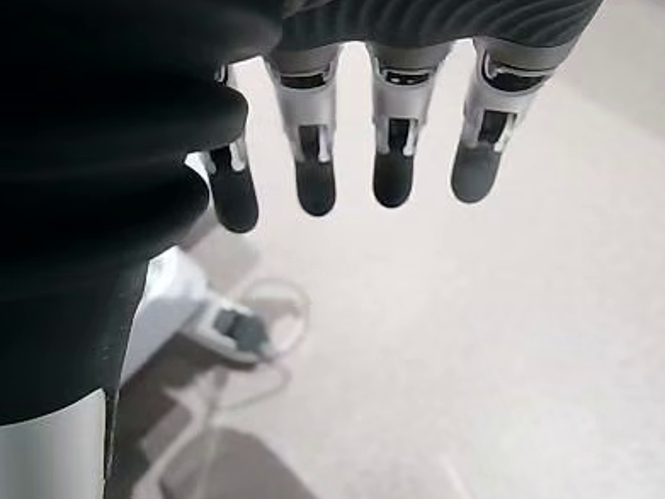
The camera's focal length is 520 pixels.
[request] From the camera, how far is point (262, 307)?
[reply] Its depth is about 714 millimeters.
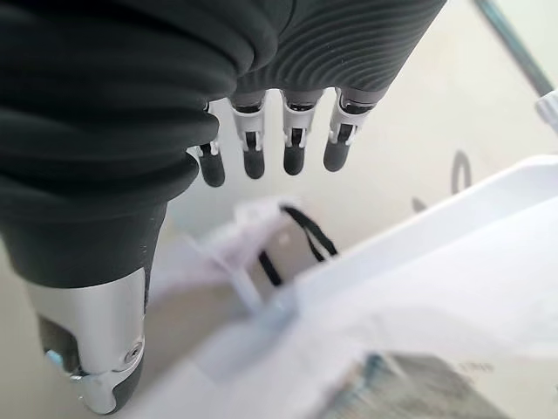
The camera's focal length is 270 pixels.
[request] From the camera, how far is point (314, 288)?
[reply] Its depth is about 419 millimeters.
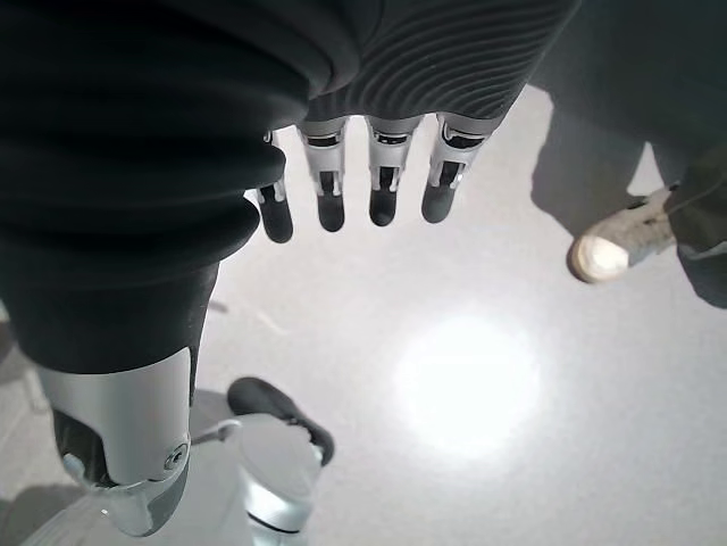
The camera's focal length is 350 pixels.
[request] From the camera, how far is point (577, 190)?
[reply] Its depth is about 685 millimeters.
